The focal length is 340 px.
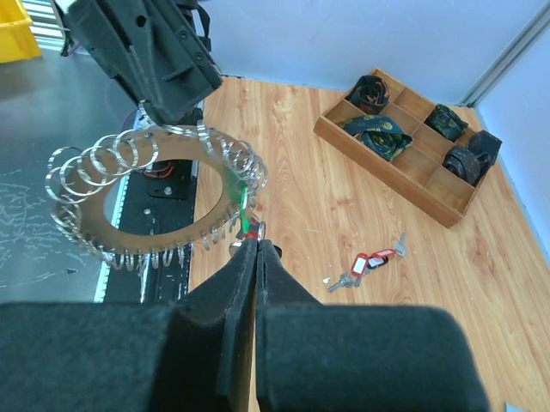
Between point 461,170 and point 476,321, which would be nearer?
point 476,321

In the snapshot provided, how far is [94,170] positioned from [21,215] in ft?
1.467

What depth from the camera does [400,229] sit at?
2.132 feet

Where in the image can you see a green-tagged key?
(245, 206)

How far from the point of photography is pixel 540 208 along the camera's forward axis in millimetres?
726

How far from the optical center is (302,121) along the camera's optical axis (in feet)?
2.458

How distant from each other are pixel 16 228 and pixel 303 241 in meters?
0.459

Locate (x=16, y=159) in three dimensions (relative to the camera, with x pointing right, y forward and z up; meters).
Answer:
(-0.440, 0.570, 0.077)

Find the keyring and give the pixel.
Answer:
(147, 239)

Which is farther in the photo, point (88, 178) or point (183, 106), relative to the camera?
point (183, 106)

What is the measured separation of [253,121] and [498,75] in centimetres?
65.1

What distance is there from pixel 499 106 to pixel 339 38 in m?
0.455

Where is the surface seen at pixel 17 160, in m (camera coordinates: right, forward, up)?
(-0.438, 0.569, 0.075)

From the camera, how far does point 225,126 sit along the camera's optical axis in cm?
70.0

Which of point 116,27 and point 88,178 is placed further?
point 116,27

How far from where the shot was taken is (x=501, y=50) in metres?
0.812

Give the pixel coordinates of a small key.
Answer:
(258, 228)

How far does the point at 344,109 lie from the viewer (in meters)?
0.743

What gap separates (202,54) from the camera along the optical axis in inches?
9.97

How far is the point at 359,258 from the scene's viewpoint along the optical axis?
1.946ft
